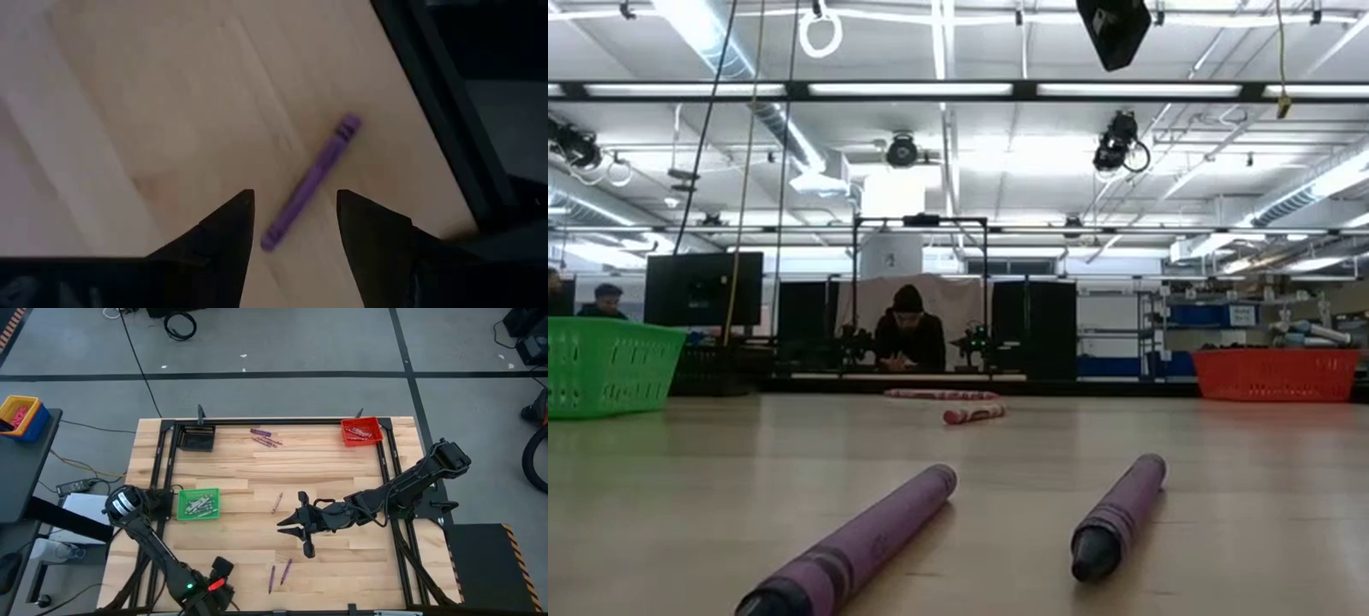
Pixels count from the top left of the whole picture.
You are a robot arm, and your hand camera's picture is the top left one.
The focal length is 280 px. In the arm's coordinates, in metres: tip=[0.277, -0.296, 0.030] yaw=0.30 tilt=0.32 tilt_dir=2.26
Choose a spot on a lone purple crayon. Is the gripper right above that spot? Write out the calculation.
Lone purple crayon: pixel (311, 181)
Spot straight below the gripper: (304, 191)
Gap right in the image ≈ 0.003 m
Gap up in the image ≈ 0.005 m
Image right, in the arm's axes = (cos(yaw), sin(yaw)) = (cos(0.30), sin(0.30)) = (0.955, 0.296)
Image up, in the arm's axes = (-sin(yaw), cos(yaw)) = (-0.296, 0.955)
Move = gap right · image right + gap up · image up = 0.003 · (0.955, 0.296) + 0.005 · (-0.296, 0.955) = (0.001, 0.006) m
Goal = tip + move = (0.277, -0.296) + (0.001, 0.006) = (0.278, -0.290) m
Length of the move = √(0.001² + 0.006²) = 0.006 m
Lined up (within 0.02 m)? 0.006 < 0.02, so yes
